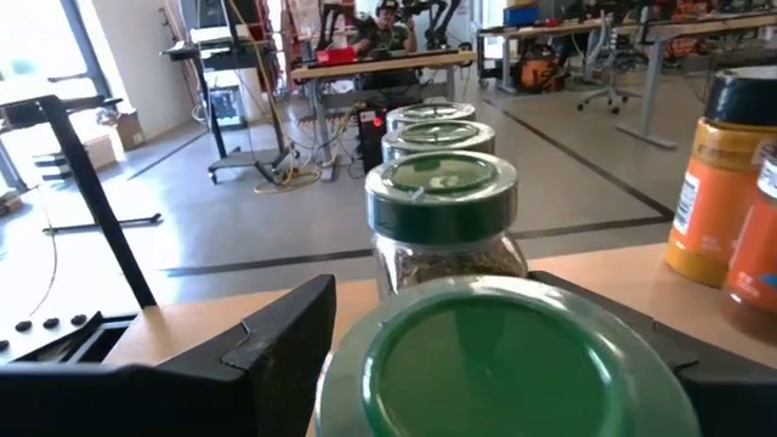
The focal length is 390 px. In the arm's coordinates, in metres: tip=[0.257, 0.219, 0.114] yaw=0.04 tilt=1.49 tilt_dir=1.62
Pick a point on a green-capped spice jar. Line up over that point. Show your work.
Green-capped spice jar: at (441, 193)
Spot straight below the gripper: (427, 290)
Gap right in the image ≈ 0.005 m
Gap up in the image ≈ 0.007 m
Image right, in the arm's axes = (cos(yaw), sin(yaw)) = (cos(0.04), sin(0.04)) = (0.999, 0.040)
Image up, in the arm's axes = (-sin(yaw), cos(yaw)) = (-0.040, 0.999)
Move = gap right × image right + gap up × image up = 0.005 × (0.999, 0.040) + 0.007 × (-0.040, 0.999) = (0.005, 0.007) m
Goal = tip + move = (0.257, 0.219) + (0.005, 0.007) = (0.262, 0.226) m
Distance to move = √(0.005² + 0.007²) = 0.009 m
Lined up to begin with (within 0.02 m)? 0.009 < 0.02, so yes
